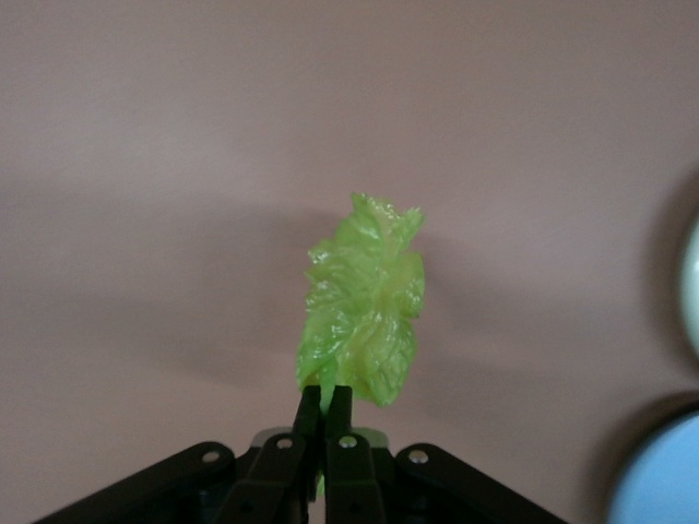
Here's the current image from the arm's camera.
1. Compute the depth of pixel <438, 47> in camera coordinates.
30.1 cm
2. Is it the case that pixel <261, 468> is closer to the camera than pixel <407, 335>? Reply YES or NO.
YES
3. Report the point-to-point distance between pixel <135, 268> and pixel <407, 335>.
21.9 cm
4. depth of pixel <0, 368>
30.1 cm
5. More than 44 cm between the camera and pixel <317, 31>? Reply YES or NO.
NO
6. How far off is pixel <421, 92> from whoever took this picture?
30.3 cm
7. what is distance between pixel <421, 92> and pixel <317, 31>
8.5 cm
